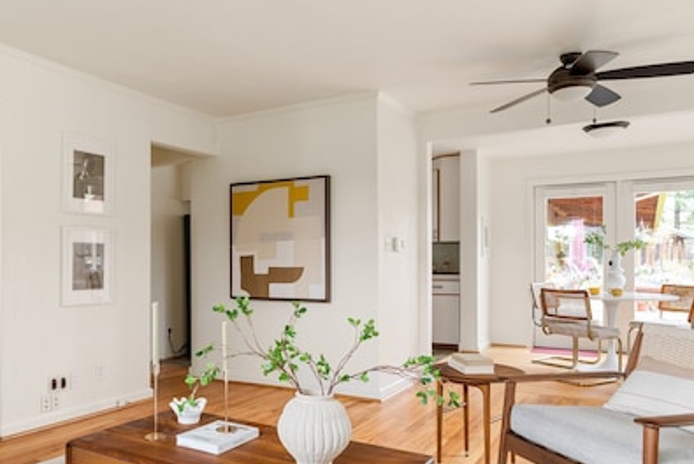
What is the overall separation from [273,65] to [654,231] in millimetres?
5555

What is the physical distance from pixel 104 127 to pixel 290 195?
1.65 meters

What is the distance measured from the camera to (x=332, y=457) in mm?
1880

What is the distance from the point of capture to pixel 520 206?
8.05 m

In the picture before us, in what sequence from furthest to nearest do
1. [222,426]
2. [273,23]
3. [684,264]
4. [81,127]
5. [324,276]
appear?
1. [684,264]
2. [324,276]
3. [81,127]
4. [273,23]
5. [222,426]

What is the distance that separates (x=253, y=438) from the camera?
2.18 meters

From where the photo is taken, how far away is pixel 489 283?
809cm

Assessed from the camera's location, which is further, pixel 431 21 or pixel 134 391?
pixel 134 391

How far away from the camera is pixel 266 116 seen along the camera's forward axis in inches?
209

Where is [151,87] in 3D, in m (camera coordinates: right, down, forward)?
(-1.55, -1.15, 4.47)

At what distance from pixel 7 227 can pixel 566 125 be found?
4.40 meters

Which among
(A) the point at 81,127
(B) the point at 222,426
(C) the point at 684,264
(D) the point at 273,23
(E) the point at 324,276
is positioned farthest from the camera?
(C) the point at 684,264

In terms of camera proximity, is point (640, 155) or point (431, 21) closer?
point (431, 21)

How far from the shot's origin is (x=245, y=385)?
16.9ft

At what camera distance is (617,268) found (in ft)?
22.7

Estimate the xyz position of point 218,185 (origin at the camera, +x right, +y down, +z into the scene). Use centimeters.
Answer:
(-126, -45, 550)

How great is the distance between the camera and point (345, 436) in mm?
1870

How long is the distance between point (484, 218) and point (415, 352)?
9.53ft

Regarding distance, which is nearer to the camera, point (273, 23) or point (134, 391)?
point (273, 23)

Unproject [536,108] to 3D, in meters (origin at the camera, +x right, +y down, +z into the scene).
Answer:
(1.57, -1.03, 5.11)

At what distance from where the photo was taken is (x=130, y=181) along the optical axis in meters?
4.46

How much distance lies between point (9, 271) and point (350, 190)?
2670 millimetres

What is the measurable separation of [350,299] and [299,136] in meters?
1.52
